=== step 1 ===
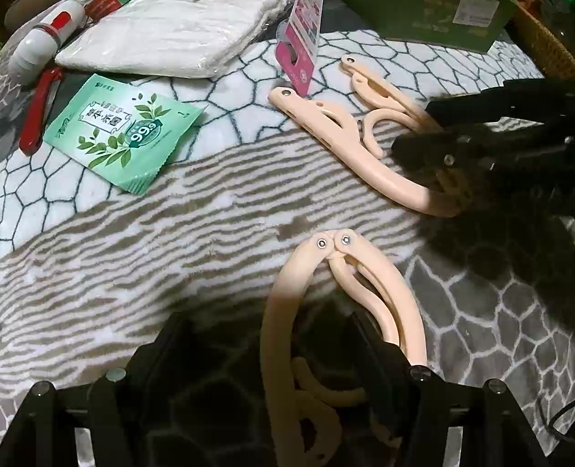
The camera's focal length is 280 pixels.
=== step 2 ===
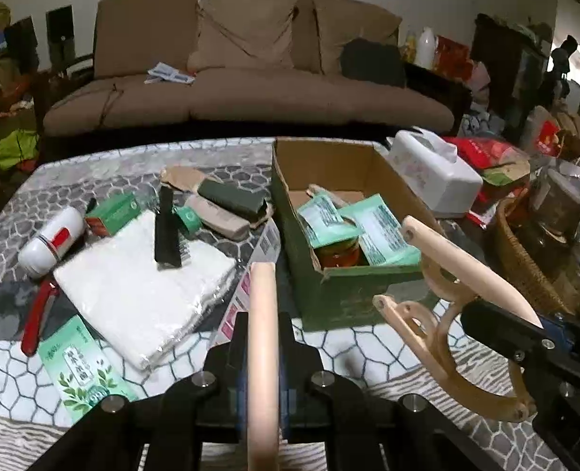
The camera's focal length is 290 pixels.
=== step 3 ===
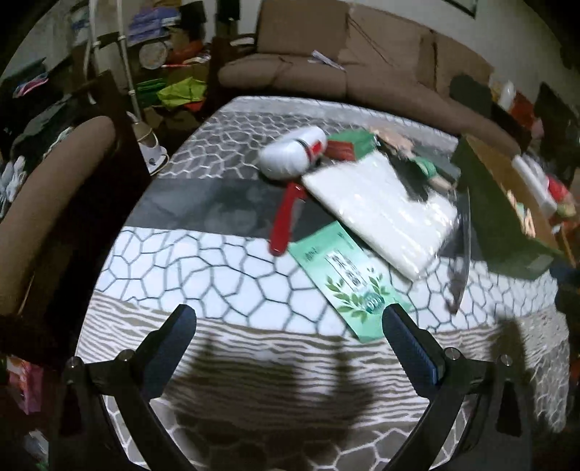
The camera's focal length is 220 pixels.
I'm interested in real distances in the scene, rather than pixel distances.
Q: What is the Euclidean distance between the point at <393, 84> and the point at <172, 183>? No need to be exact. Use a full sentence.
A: The vector from the point at <393, 84> to the point at <172, 183> has a length of 108cm.
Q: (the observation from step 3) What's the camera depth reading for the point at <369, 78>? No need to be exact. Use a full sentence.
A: The point at <369, 78> lies at roughly 80cm from the camera.
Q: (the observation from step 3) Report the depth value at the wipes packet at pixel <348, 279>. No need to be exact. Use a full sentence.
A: From the lens, the wipes packet at pixel <348, 279> is about 21cm away.
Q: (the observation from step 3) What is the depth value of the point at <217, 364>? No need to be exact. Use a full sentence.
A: The camera sees the point at <217, 364> at a depth of 16cm.
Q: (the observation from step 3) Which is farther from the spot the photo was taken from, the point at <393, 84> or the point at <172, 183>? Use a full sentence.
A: Given the point at <393, 84> and the point at <172, 183>, the farther one from the lens is the point at <393, 84>.
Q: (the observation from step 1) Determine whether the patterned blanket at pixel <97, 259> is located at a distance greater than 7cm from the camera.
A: Yes.
